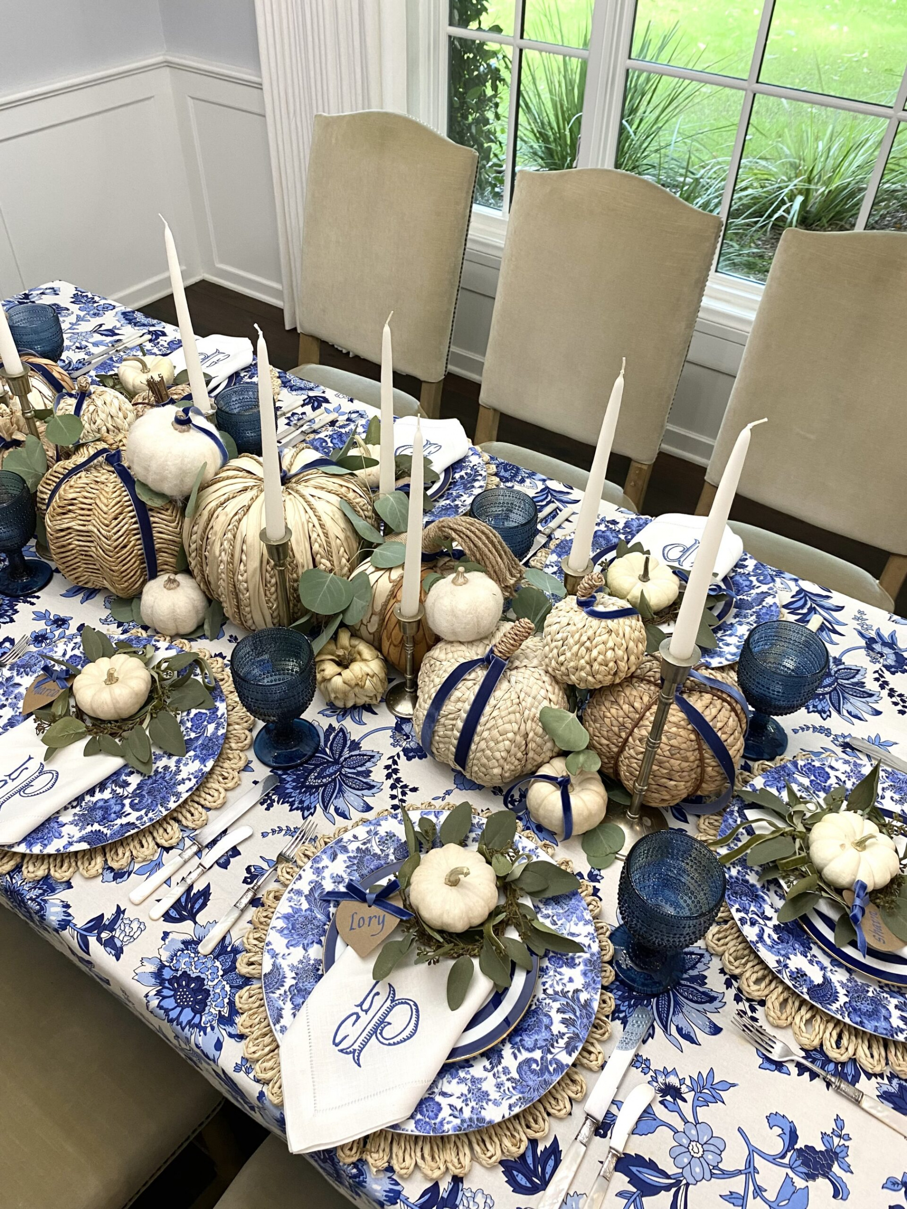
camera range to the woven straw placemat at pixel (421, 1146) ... 1.11 m
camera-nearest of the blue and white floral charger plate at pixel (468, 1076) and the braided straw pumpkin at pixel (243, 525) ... The blue and white floral charger plate
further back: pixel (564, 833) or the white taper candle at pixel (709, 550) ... Pixel (564, 833)
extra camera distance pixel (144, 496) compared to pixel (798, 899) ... 0.28 m
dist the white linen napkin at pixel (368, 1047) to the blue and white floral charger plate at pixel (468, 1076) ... 0.10 m
